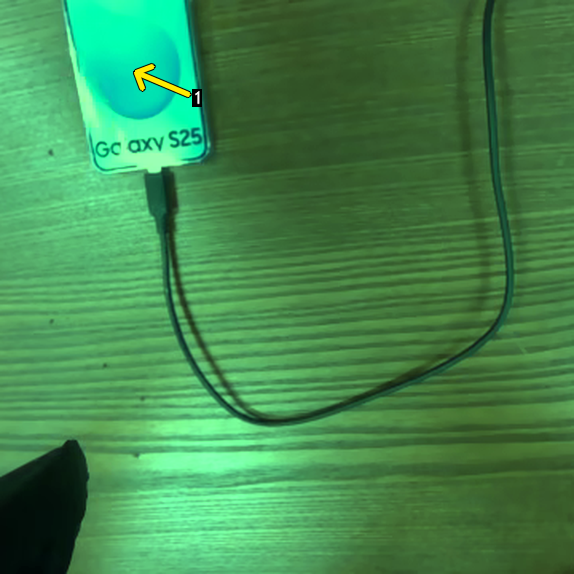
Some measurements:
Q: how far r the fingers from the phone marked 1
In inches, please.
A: 10.0 inches.
